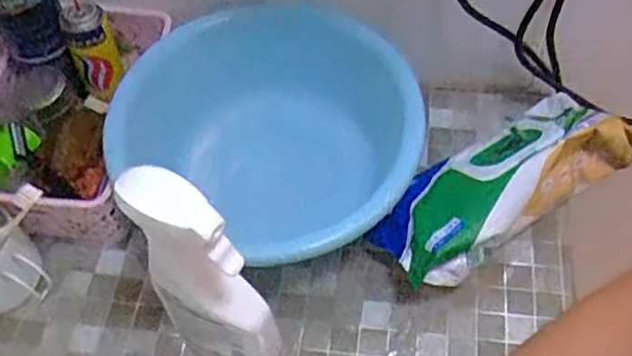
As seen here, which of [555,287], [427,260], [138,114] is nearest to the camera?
[427,260]

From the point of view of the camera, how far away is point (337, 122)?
74.1 centimetres

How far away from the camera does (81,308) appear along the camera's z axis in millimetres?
633

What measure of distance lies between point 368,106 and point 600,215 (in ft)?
1.31

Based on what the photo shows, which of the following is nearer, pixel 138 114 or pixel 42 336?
pixel 42 336

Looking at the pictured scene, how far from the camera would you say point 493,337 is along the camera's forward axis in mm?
603

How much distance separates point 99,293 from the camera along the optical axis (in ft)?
2.10

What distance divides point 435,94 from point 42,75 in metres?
0.41

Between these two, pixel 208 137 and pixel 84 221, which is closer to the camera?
pixel 84 221

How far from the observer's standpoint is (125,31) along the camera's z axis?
0.74 metres

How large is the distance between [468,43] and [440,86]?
84mm

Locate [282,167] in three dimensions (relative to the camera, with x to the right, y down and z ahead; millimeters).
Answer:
(-40, -12, 804)

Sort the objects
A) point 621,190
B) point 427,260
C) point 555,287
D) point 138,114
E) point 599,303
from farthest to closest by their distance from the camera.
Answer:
point 621,190
point 138,114
point 555,287
point 427,260
point 599,303

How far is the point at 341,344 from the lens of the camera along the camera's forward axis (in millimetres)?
609

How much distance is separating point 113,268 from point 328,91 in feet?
0.92

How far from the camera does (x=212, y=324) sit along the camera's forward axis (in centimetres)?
52.8

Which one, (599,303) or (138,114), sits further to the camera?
(138,114)

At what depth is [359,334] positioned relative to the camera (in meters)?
0.61

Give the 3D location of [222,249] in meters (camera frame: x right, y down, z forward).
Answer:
(-0.059, 0.045, 0.427)

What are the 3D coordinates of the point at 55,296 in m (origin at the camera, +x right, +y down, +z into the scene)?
(-0.247, 0.112, 0.644)

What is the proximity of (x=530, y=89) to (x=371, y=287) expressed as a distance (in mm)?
275

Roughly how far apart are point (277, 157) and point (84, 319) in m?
0.28

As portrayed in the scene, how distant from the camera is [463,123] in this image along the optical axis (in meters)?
0.76
